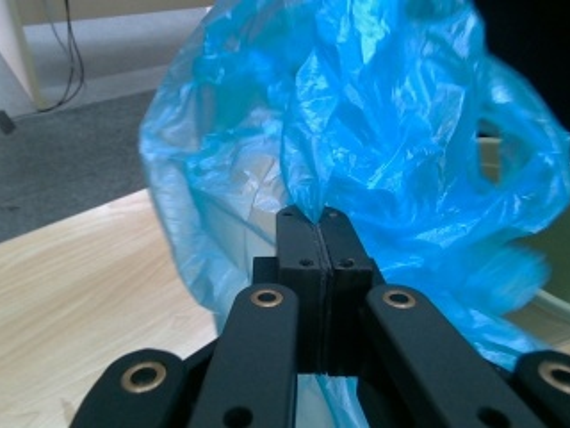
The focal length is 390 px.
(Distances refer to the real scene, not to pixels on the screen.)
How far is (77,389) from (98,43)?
201.6cm

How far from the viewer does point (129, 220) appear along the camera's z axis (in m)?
0.485

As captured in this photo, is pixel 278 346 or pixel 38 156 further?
pixel 38 156

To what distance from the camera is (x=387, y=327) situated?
0.215 feet

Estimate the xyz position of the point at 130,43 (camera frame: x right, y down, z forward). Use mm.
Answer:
(-807, -890, 1990)

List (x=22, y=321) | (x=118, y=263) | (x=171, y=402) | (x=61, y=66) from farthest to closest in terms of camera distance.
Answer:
(x=61, y=66)
(x=118, y=263)
(x=22, y=321)
(x=171, y=402)

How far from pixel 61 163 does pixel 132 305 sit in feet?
3.882

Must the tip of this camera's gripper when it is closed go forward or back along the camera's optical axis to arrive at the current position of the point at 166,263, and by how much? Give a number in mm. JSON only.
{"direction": "forward", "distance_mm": 345}

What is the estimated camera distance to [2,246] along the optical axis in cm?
42.3

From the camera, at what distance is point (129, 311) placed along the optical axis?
0.411 metres

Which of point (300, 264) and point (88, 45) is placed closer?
point (300, 264)

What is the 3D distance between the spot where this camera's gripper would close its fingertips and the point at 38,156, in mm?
1559

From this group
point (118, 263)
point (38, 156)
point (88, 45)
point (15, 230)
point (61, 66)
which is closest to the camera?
point (118, 263)

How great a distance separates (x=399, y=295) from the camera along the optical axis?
0.075 metres

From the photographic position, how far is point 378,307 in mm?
71

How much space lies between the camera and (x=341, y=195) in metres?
0.123

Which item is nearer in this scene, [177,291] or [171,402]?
[171,402]

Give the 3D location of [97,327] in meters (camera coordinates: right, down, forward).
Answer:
(-0.194, 0.117, 0.392)

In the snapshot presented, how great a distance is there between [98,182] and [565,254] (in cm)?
134.7

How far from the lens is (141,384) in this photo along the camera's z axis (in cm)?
5.5

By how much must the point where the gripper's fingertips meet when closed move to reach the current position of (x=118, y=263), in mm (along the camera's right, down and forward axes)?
(-201, 50, 331)

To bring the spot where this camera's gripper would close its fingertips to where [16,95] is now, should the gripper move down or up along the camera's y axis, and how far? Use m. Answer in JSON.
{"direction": "up", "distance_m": 0.494}

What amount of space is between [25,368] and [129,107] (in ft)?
4.919

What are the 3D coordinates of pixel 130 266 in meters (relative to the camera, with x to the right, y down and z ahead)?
(-0.180, 0.061, 0.445)

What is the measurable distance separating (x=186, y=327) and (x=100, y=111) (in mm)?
1471

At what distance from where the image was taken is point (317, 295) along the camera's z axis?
0.081 meters

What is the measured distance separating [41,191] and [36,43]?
97.2 centimetres
